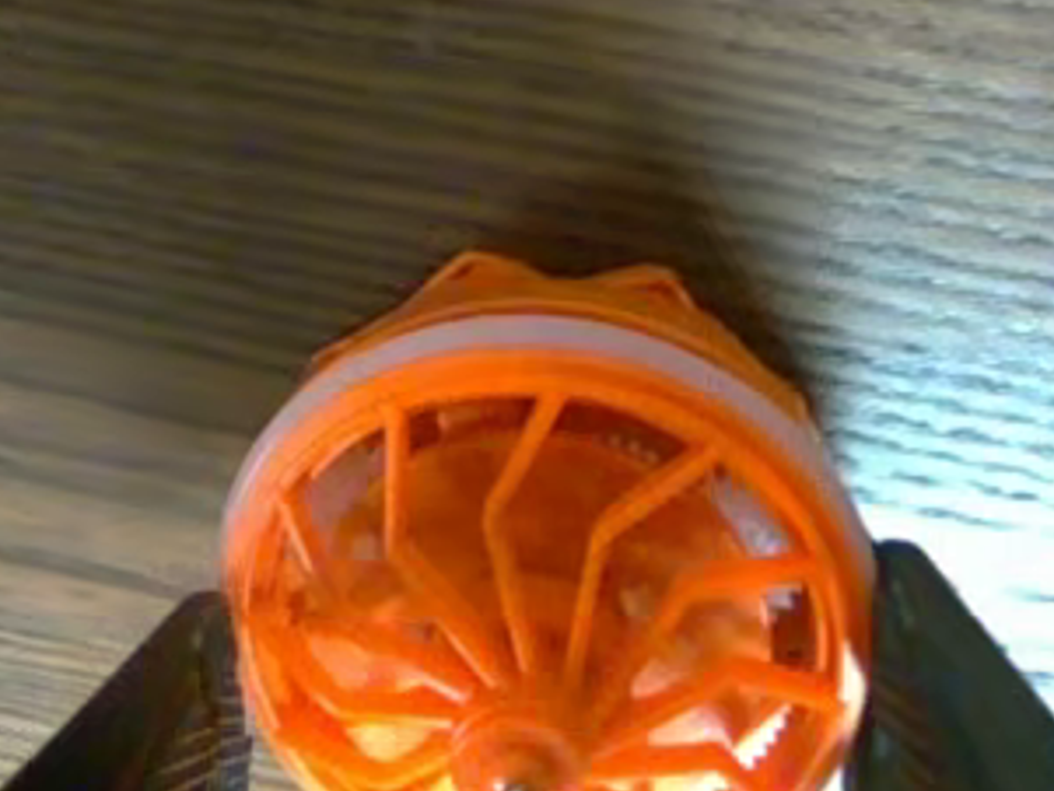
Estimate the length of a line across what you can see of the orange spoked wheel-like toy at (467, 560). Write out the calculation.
Physical size ≈ 4.9 cm
Endpoints: (225, 560), (870, 560)
Size in the image = 870 - 225 = 645 px
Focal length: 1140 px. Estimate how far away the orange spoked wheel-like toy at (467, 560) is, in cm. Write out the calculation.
Distance = focal length · physical size / size in the image = 1140 · 4.9 / 645 = 8.7 cm
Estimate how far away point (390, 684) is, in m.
0.085
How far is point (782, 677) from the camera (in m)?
0.082
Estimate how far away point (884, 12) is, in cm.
9.2
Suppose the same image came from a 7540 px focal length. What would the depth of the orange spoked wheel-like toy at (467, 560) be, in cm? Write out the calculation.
Distance = focal length · physical size / size in the image = 7540 · 4.9 / 645 = 57.3 cm
